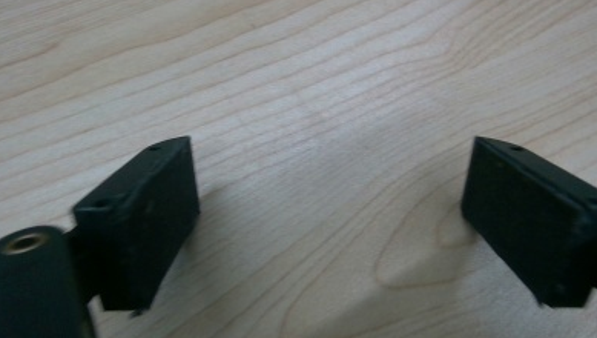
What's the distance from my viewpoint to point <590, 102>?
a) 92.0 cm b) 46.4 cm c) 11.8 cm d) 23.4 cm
c
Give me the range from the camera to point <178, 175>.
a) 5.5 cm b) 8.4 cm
b
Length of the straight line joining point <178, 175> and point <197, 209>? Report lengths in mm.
22 mm
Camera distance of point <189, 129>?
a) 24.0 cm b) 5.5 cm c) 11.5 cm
c
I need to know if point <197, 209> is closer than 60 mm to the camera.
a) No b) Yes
a
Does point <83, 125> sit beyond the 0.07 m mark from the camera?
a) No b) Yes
b
